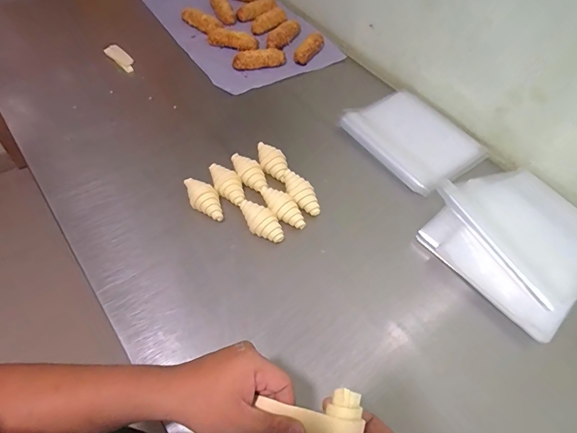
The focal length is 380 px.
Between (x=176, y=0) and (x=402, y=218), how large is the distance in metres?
0.992

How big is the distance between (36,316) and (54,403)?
68.97 inches

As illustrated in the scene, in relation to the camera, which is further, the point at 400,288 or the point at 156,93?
the point at 156,93

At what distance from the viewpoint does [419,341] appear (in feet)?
1.895

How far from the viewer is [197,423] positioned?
1.074 feet

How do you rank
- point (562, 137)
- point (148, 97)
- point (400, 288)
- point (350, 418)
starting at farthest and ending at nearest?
1. point (148, 97)
2. point (562, 137)
3. point (400, 288)
4. point (350, 418)

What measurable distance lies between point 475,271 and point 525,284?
7.4cm

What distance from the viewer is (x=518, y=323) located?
0.588m

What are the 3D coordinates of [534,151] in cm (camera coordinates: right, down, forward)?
(48.7, -13.0, 75.2)

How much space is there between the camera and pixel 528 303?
0.587m

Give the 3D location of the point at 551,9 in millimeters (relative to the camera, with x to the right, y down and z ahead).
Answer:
(437, -346, 632)

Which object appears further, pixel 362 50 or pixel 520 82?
pixel 362 50

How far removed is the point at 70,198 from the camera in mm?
693

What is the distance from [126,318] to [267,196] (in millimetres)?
299

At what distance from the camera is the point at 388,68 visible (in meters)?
0.981

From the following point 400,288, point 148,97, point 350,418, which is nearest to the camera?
point 350,418

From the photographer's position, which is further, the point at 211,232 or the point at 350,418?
the point at 211,232

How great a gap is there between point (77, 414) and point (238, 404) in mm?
143

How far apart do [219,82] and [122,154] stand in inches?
11.47

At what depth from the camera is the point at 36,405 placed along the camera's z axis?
340 millimetres

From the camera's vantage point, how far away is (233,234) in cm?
66.5

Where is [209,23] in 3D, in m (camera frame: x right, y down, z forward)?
(-0.215, -0.528, 1.037)

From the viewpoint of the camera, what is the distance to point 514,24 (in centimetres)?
68.3
